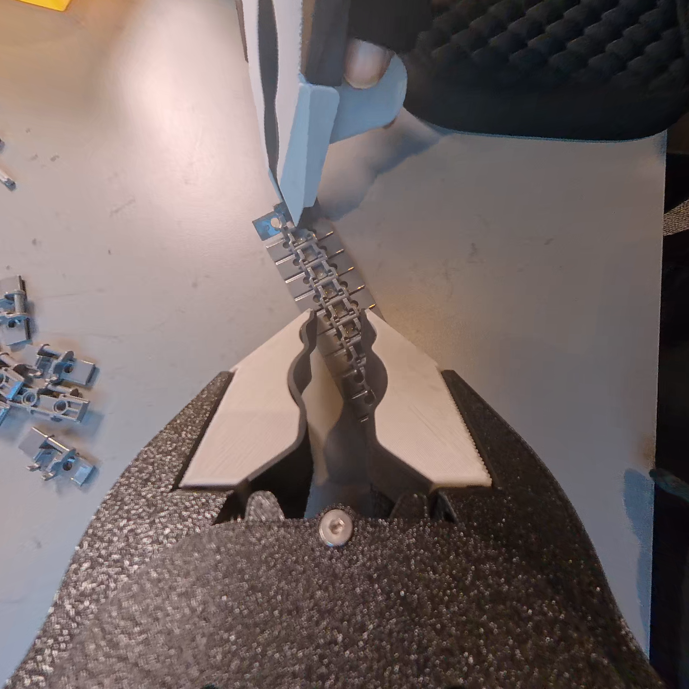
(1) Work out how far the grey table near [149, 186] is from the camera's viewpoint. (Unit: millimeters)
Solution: Its depth is about 171 mm.
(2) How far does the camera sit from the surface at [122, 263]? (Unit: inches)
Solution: 6.4 in.
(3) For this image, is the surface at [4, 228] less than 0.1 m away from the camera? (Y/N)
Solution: N.
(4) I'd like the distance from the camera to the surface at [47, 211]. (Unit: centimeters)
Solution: 16.8 cm.
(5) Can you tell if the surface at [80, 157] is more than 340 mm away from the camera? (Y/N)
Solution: N.
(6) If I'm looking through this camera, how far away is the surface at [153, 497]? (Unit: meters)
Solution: I'd estimate 0.060 m.
